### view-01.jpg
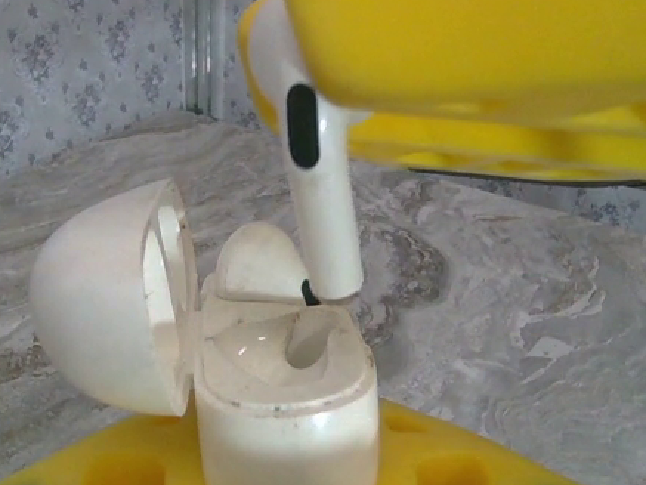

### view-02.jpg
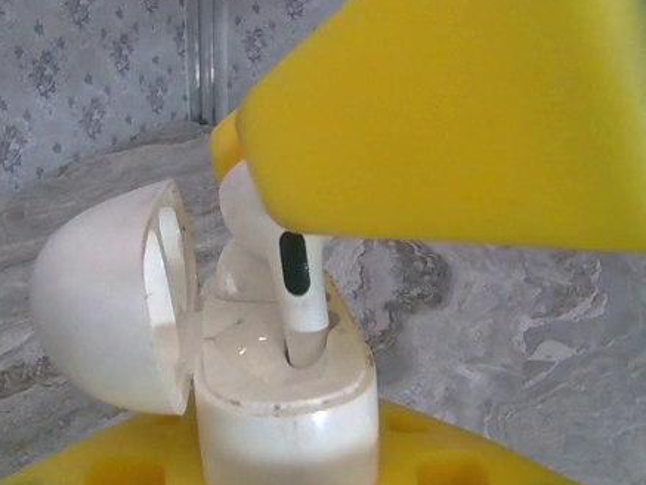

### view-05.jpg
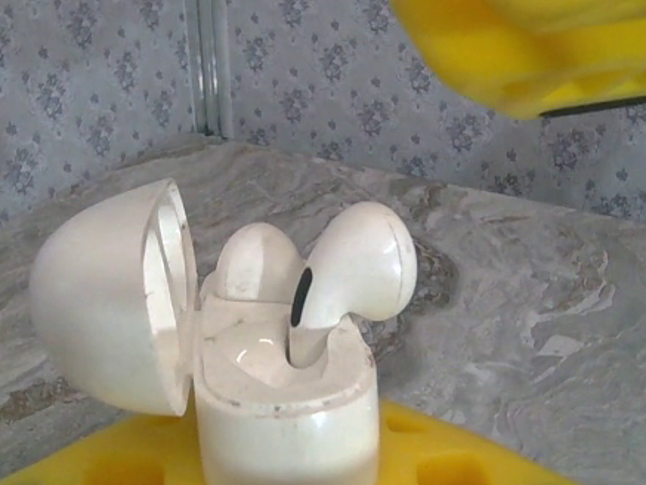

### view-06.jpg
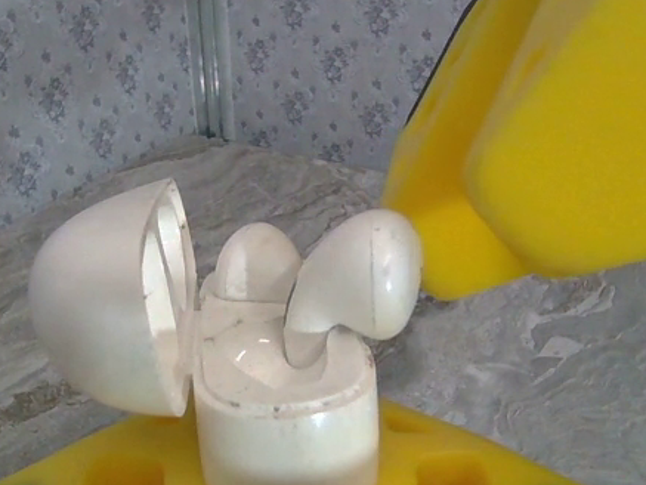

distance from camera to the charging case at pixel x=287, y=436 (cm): 5.6
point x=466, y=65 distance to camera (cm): 8.9
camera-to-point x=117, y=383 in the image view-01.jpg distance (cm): 5.9
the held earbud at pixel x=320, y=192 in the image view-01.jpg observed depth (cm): 5.7
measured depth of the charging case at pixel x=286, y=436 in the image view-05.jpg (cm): 5.9
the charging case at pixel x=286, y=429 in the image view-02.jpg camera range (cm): 5.6
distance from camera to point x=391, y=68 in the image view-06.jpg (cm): 71.0
